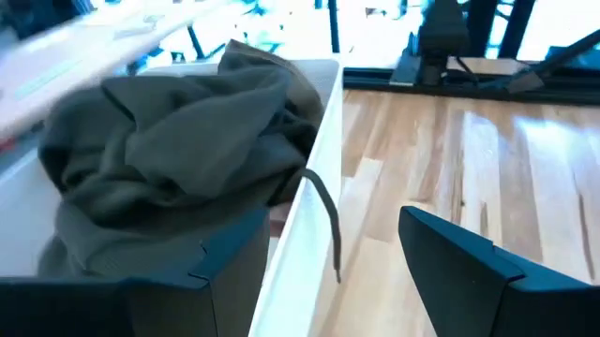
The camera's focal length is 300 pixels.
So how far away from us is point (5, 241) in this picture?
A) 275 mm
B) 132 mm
A)
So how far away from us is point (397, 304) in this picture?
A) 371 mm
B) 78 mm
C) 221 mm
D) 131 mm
A)
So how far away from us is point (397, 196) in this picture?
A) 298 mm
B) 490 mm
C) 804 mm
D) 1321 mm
B)
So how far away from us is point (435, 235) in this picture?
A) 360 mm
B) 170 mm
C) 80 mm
C)
